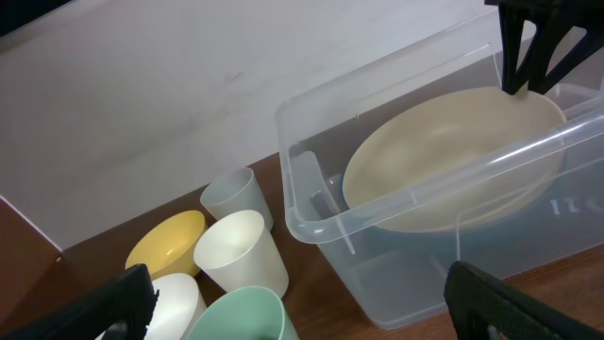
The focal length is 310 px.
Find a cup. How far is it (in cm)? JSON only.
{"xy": [252, 255], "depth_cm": 26.8}
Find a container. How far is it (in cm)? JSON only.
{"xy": [391, 263], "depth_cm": 19.8}
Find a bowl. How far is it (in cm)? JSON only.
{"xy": [164, 249], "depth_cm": 45.2}
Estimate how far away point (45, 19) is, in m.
0.488
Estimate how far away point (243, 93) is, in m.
0.573
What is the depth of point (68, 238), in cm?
65.6
